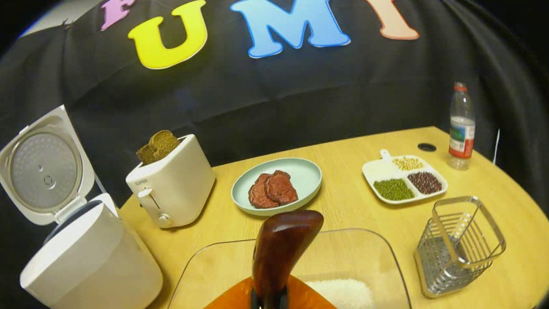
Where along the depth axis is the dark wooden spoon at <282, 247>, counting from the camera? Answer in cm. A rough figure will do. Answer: Depth: 8 centimeters.
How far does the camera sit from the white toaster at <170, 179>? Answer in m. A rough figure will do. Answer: Approximately 0.36 meters.
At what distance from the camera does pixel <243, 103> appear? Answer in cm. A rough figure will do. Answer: 68 centimeters, roughly.
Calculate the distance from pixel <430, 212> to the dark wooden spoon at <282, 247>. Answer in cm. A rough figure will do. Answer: My estimate is 32 centimeters.
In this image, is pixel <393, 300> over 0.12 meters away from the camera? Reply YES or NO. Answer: YES.
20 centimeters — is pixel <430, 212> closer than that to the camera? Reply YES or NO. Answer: NO.
